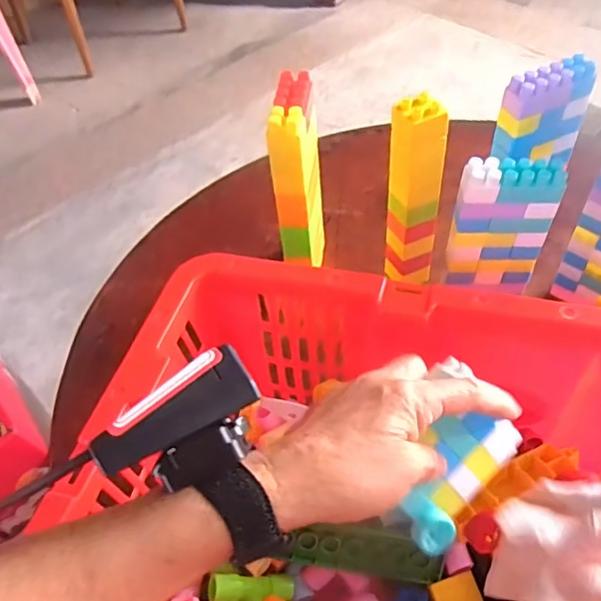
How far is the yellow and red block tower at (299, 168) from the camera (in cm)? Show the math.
Opposite edges: (287, 69), (302, 263)
Physical size ≈ 19.0 cm
Size in the image = √((302 - 287)² + (263 - 69)²) = 195 px
Focal length ≈ 560 px
Depth = focal length × physical size / size in the image = 560 × 19.0 / 195 = 54.6 cm
